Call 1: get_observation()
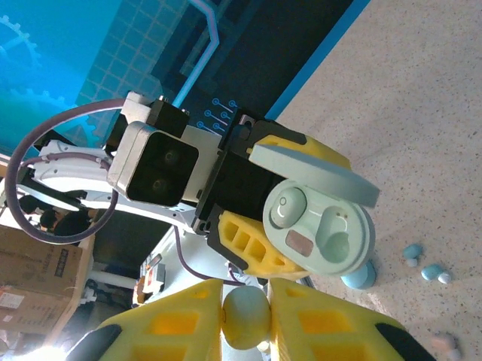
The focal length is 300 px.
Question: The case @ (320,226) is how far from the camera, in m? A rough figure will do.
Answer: ~0.14 m

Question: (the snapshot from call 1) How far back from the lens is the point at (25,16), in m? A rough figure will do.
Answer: ~0.56 m

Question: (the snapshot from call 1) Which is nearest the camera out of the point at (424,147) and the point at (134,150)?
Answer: The point at (134,150)

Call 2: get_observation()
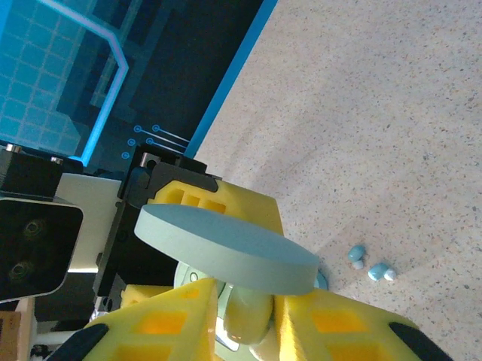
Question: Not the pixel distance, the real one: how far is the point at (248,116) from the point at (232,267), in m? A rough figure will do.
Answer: ~0.55 m

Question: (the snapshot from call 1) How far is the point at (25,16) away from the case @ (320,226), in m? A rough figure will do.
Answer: ~0.71 m

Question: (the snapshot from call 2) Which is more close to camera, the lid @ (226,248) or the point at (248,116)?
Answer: The lid @ (226,248)

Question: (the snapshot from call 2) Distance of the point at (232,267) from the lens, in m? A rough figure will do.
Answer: ~0.07 m

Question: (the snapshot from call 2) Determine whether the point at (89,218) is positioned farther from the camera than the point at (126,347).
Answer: Yes

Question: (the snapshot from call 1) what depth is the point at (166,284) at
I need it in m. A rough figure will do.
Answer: ~0.84 m

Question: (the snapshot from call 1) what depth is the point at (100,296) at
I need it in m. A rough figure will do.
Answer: ~2.64 m

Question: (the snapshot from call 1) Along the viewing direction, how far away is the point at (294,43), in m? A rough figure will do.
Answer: ~0.72 m

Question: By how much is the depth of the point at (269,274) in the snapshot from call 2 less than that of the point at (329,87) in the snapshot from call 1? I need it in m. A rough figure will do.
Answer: 0.54 m

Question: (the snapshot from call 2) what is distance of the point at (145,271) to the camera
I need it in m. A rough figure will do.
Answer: ~0.17 m

